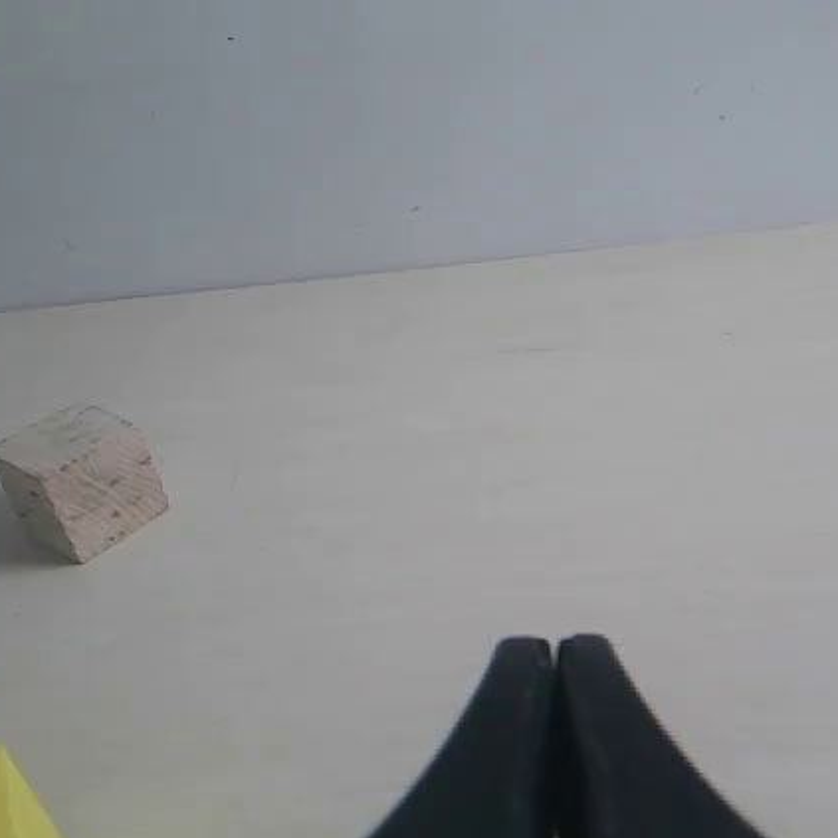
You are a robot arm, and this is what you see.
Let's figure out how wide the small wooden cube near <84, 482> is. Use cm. 6.7
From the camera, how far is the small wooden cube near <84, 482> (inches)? 17.3
